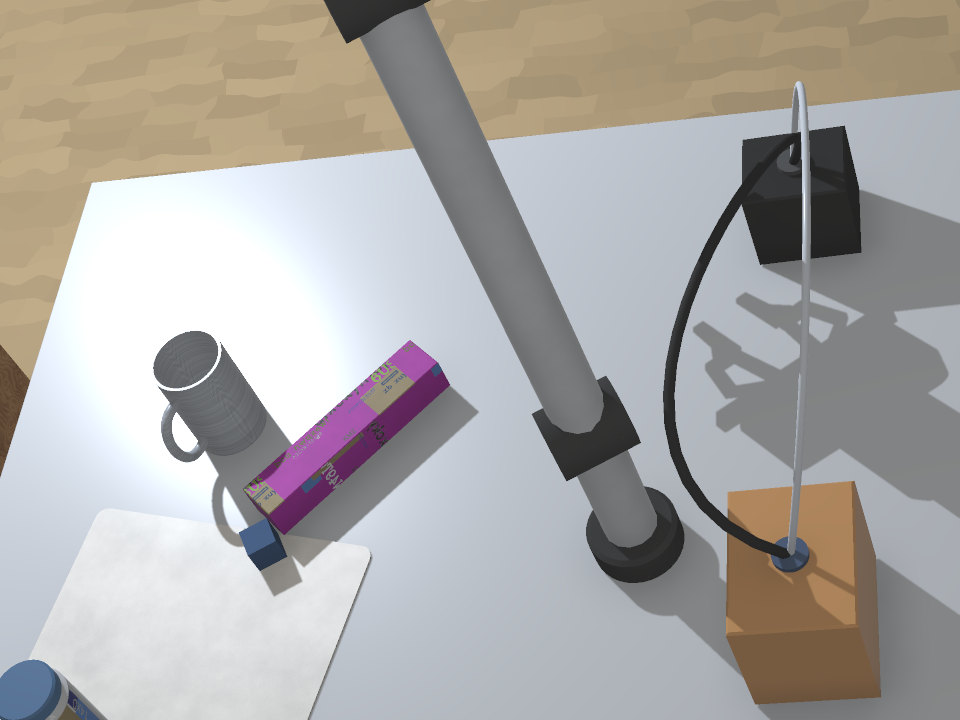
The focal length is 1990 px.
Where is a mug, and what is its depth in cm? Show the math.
Location: (208, 402)
Endpoints: (196, 328), (219, 455)
Span in pixels = sqrt((219 - 196)^2 + (455 - 328)^2) = 129 px
Physical span ≈ 12.5 cm
Distance from the camera = focal length * physical span / span in pixels = 1990 * 12.5 / 129 = 192.8 cm
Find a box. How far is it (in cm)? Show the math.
Location: (346, 437)
Endpoints: (261, 513), (433, 360)
Span in pixels = sqrt((433 - 261)^2 + (513 - 360)^2) = 230 px
Physical span ≈ 21.0 cm
Distance from the camera = focal length * physical span / span in pixels = 1990 * 21.0 / 230 = 181.7 cm
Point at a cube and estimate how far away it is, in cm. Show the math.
Location: (263, 544)
Endpoints: (252, 525), (272, 563)
Span in pixels = sqrt((272 - 252)^2 + (563 - 525)^2) = 43 px
Physical span ≈ 3.8 cm
Distance from the camera = focal length * physical span / span in pixels = 1990 * 3.8 / 43 = 175.9 cm
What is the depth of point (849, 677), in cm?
151.4
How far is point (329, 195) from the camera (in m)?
2.039
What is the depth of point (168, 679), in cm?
174.7
